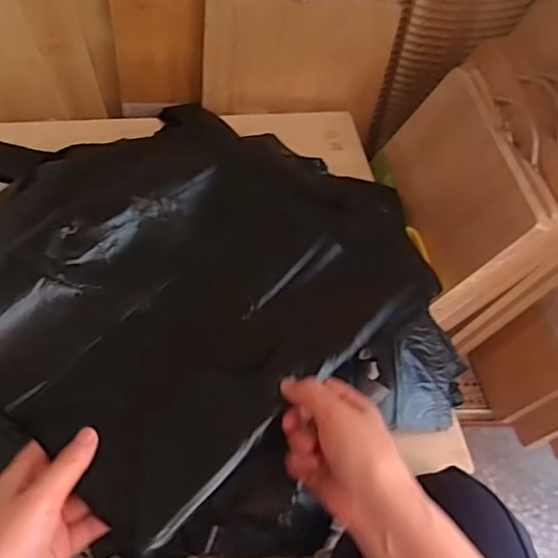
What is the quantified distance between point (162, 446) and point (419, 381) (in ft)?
0.83

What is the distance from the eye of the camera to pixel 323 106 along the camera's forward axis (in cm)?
83.2

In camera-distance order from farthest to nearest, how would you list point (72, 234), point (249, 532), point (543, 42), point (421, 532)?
point (543, 42)
point (72, 234)
point (249, 532)
point (421, 532)

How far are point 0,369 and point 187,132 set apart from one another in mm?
350

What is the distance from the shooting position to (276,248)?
578 mm

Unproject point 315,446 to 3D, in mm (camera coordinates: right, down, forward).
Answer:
(24, 117, 411)

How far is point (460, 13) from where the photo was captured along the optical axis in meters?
0.76

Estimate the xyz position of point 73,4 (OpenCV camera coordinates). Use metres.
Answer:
(-0.268, -0.357, 0.721)

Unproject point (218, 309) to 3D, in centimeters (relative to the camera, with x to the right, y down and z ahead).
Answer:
(-5.6, 2.7, 52.3)

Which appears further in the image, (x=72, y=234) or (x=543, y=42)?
(x=543, y=42)

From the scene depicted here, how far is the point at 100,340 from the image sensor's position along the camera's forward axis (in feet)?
1.60

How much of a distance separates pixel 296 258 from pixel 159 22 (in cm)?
39.3

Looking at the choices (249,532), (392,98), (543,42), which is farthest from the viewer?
(392,98)

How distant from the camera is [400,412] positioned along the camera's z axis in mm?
536

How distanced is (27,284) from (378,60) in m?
0.54

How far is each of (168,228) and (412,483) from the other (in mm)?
324

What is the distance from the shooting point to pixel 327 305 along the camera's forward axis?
52.9cm

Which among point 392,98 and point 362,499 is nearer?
point 362,499

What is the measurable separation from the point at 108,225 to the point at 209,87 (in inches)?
12.55

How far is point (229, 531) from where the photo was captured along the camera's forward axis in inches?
17.64

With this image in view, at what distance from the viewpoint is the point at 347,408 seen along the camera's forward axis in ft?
1.34

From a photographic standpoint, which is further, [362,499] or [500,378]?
[500,378]

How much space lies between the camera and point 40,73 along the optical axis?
0.77m
